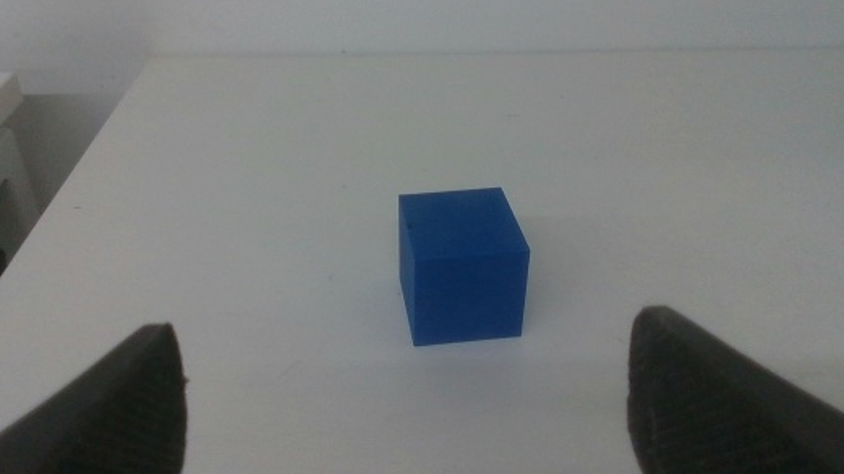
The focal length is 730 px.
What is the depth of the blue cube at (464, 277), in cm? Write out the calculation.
Actual size ≈ 6.9 cm
Edge pixels: (458, 191), (470, 340)
Size in pixels = √((470 - 458)² + (340 - 191)²) = 149 px
Distance = focal length × actual size / size in pixels = 730 × 6.9 / 149 = 33.8 cm
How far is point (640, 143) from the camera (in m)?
0.499
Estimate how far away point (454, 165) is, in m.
0.479
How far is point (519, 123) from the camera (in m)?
0.529
